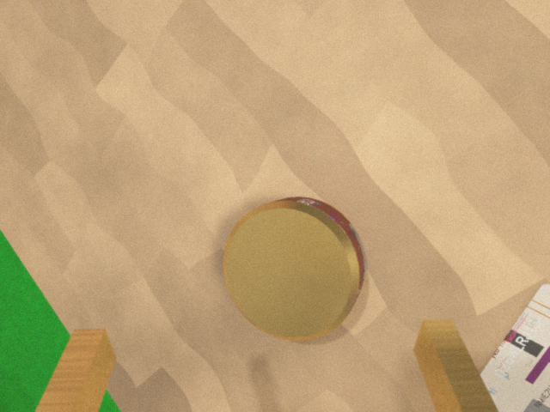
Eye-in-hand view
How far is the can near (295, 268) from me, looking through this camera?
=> Its depth is about 222 mm.
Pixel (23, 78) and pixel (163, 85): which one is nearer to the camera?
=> Pixel (163, 85), it seems.
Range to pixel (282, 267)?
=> About 224 mm from the camera.
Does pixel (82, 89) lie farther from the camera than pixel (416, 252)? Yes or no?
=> Yes.
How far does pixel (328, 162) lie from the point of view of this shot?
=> About 243 mm from the camera.
